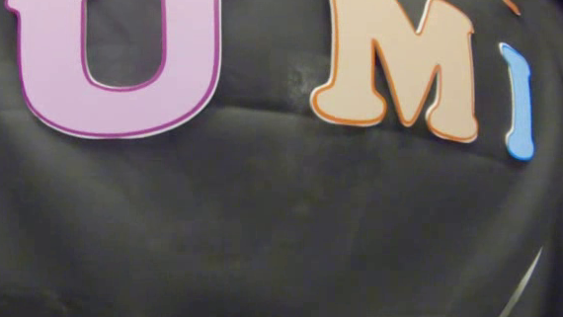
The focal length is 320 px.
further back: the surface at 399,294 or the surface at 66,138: the surface at 399,294
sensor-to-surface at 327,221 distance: 46 centimeters
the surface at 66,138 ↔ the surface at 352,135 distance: 38 centimeters
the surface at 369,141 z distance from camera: 46 centimeters
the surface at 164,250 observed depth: 42 centimeters
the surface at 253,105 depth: 41 centimeters
